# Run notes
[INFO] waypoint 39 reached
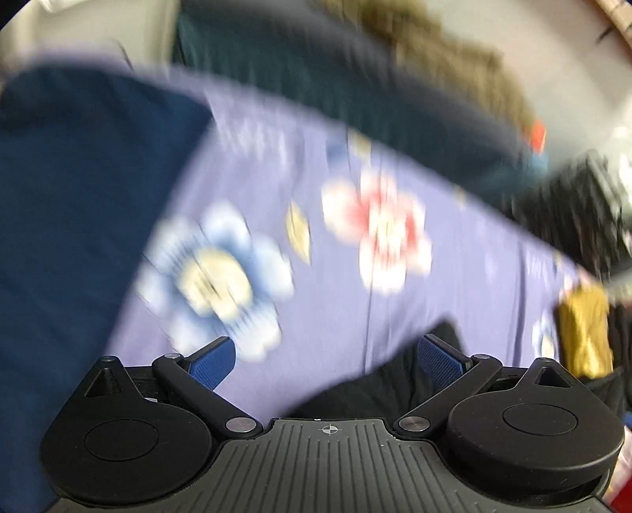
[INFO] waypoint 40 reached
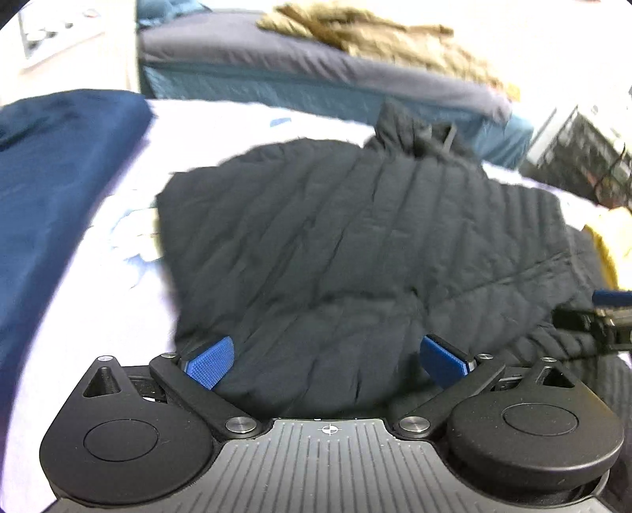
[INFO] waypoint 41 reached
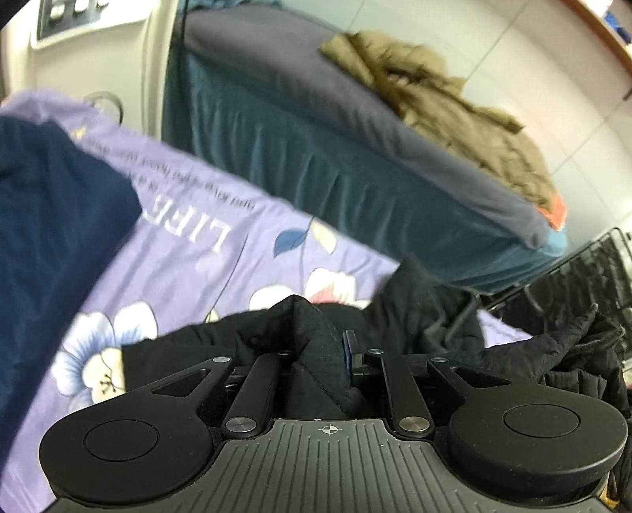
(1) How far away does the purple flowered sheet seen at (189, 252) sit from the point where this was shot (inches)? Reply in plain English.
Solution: Seen from the camera, the purple flowered sheet seen at (189, 252) lies at a depth of 11.1 in.
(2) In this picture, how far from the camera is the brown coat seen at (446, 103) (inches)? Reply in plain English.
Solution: Looking through the camera, the brown coat seen at (446, 103) is about 25.8 in away.
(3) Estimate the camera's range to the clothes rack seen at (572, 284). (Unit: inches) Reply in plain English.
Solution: The estimated depth of the clothes rack seen at (572, 284) from the camera is 40.9 in.
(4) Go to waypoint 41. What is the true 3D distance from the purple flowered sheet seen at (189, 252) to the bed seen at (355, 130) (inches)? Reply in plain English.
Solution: The purple flowered sheet seen at (189, 252) and the bed seen at (355, 130) are 22.1 in apart.
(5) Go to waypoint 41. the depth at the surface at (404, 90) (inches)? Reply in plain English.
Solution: The surface at (404, 90) has a depth from the camera of 26.4 in.
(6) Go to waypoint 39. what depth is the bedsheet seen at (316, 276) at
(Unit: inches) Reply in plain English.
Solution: In camera coordinates, the bedsheet seen at (316, 276) has a depth of 10.3 in.
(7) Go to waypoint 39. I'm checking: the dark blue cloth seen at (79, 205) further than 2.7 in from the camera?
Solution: Yes.
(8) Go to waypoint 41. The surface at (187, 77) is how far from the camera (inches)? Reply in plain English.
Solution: Relative to the camera, the surface at (187, 77) sits at a depth of 28.4 in.
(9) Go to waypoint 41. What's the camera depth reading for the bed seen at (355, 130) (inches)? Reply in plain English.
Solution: Seen from the camera, the bed seen at (355, 130) lies at a depth of 27.0 in.
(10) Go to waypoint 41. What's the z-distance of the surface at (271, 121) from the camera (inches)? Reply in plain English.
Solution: The surface at (271, 121) appears at a camera distance of 30.1 in.
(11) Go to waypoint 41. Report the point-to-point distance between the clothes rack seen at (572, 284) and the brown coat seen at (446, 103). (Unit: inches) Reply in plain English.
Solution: A straight line from the clothes rack seen at (572, 284) to the brown coat seen at (446, 103) would be 42.7 in long.
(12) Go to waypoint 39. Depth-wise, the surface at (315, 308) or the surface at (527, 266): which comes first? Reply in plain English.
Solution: The nearer to the camera, of the surface at (315, 308) and the surface at (527, 266), is the surface at (315, 308).
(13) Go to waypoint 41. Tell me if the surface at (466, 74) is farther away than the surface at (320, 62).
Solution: Yes.
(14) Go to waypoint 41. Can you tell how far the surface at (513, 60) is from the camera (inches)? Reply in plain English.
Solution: Measured from the camera, the surface at (513, 60) is 31.4 in away.
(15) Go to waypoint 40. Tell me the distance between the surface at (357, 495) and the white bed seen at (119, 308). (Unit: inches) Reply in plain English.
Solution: The surface at (357, 495) and the white bed seen at (119, 308) are 8.5 in apart.
